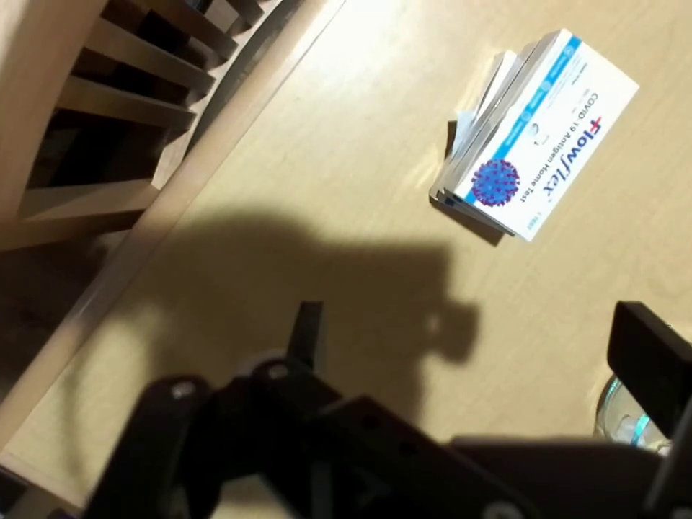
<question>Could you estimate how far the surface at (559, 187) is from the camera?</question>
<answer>I'd say 34.0 cm.</answer>
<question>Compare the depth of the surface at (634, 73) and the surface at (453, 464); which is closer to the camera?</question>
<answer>Pretty sure it's the surface at (453, 464).</answer>
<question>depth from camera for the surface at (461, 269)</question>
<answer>The surface at (461, 269) sits about 45.2 cm away.</answer>
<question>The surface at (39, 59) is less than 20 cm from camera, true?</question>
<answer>No</answer>
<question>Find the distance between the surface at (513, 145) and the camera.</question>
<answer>About 33.1 cm from the camera.</answer>
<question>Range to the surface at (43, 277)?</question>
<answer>It's about 128.7 cm away.</answer>
